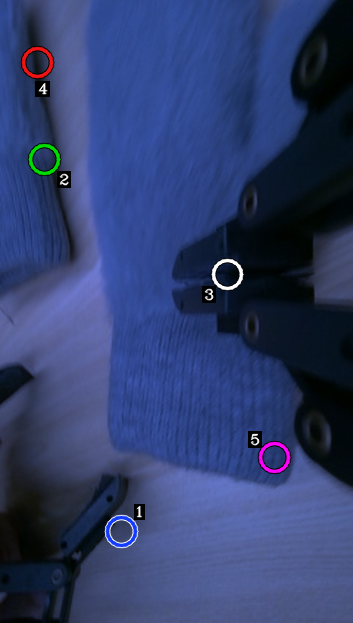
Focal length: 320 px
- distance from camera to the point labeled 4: 0.20 meters.
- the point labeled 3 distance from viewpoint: 0.08 meters.
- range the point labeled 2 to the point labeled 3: 0.16 meters.
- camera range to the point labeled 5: 0.10 meters.
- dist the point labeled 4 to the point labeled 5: 0.26 meters.
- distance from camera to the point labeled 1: 0.18 meters.
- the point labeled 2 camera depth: 0.18 meters.
